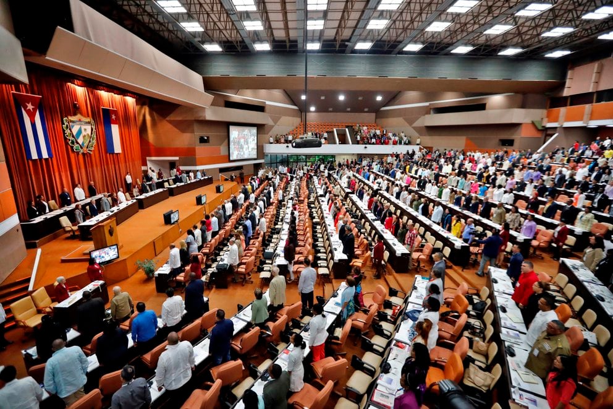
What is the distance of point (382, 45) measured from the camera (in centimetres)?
1764

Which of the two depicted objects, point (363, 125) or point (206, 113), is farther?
point (363, 125)

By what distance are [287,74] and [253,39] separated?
2.77 metres

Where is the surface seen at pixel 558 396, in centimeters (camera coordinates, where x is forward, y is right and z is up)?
(339, 311, -236)

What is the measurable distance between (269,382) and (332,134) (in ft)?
100

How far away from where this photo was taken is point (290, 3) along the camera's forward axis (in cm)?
1245

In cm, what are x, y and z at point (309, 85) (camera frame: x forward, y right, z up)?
(1950, 24, 841)

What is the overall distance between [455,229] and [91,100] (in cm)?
1836

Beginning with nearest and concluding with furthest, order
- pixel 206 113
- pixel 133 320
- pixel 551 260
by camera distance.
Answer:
pixel 133 320 < pixel 551 260 < pixel 206 113

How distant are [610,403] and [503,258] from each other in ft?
20.7

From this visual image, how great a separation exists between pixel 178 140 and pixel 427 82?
19.0m

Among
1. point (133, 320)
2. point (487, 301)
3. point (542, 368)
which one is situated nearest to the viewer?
point (542, 368)

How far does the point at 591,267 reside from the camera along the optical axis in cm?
660

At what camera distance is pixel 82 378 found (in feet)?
13.4

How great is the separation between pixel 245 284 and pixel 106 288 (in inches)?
147

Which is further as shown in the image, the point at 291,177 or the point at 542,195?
the point at 291,177

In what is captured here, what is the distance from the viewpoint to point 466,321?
5742 mm

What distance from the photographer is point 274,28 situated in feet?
49.8

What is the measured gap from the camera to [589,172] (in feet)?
43.3

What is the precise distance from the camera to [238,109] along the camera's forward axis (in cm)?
2508

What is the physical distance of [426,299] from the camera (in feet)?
16.4

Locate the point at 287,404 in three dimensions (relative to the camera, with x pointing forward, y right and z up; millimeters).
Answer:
(3809, -261, -2771)

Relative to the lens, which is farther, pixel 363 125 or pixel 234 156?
pixel 363 125
